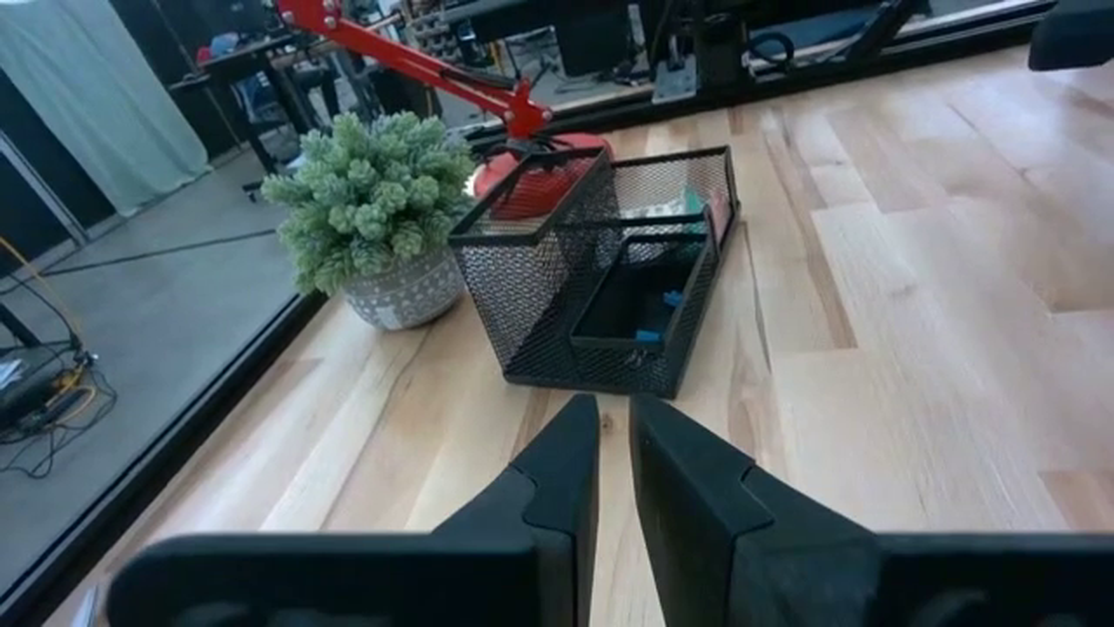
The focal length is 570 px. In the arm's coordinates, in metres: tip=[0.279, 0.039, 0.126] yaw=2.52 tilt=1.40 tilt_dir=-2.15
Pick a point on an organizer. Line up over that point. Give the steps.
Organizer: pixel (651, 241)
Going straight down, the gripper lands: below the picture
Offset right in the picture ≈ 0.030 m
Offset up in the picture ≈ 0.269 m
Picture right, in the arm's axes = (cos(yaw), sin(yaw)) = (cos(2.52), sin(2.52)) = (-0.813, 0.582)
Picture up, in the arm's axes = (-sin(yaw), cos(yaw)) = (-0.582, -0.813)
Move = offset right × picture right + offset up × picture up = 0.030 × (-0.813, 0.582) + 0.269 × (-0.582, -0.813) = (-0.181, -0.201) m
Target = tip + move = (0.279, 0.039) + (-0.181, -0.201) = (0.098, -0.162) m
Distance to move = √((-0.181)² + (-0.201)²) = 0.270 m
Already lined up (within 0.02 m)? 0.270 ≥ 0.02, so no
